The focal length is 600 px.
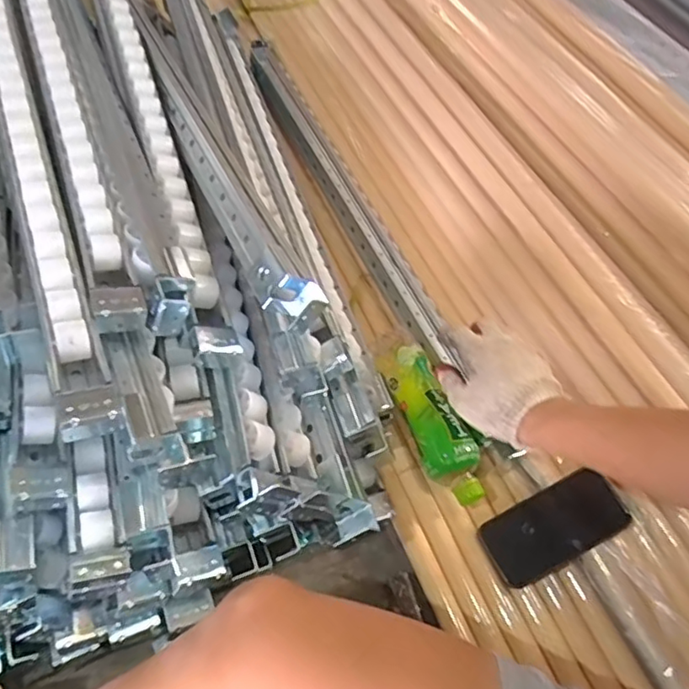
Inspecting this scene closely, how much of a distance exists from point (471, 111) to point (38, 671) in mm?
906

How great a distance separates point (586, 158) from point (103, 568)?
773mm

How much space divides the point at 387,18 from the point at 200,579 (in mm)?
968

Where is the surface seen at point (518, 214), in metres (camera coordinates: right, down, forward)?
(0.234, -0.175, 0.812)

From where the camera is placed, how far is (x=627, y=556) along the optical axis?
2.009ft

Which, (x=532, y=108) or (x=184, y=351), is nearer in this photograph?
(x=184, y=351)

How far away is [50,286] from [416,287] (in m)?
0.441

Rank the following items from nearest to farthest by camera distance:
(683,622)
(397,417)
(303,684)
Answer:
(303,684) → (683,622) → (397,417)

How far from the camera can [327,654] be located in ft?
1.522

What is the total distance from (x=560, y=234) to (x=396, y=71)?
440 mm

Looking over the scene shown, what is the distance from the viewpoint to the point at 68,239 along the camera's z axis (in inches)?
22.12

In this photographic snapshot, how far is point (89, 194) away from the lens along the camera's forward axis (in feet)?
1.985

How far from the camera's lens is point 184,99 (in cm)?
75.6

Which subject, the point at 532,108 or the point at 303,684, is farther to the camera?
the point at 532,108

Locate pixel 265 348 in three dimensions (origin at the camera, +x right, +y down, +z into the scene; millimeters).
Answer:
(-86, 4, 660)

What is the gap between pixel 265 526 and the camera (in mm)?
599

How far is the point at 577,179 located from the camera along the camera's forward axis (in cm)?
84.3

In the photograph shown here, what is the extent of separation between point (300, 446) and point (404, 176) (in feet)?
1.648

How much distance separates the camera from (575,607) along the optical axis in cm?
62.0

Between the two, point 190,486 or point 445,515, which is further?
point 445,515

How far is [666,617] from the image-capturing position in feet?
1.923

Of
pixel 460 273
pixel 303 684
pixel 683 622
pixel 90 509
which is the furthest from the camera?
pixel 460 273

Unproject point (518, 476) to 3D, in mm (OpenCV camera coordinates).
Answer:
(198, 150, 689)
